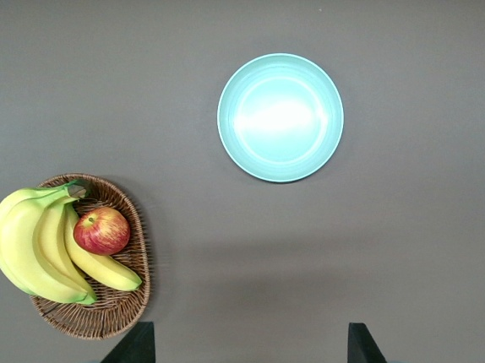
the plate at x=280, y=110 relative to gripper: Right by 0.9 inches, up by 7.2 inches, forward by 14.9 inches
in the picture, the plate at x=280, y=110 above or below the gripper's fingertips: Above
